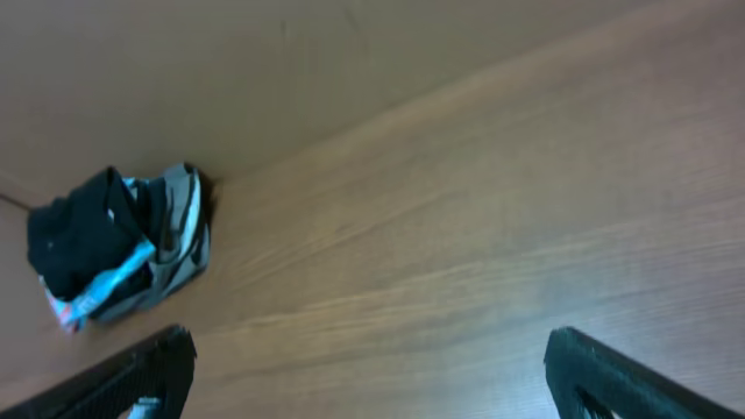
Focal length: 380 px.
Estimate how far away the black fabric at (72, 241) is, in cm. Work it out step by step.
Real size: about 19.7 cm
Opposite edges: (33, 266), (136, 203)
Size in the image = sqrt((136 - 33)^2 + (266 - 203)^2) = 121 px
Distance = focal length * real size / size in the image = 380 * 19.7 / 121 = 61.9 cm
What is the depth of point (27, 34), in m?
0.59
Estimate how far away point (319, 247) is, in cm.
57.1
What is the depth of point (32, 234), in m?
0.65
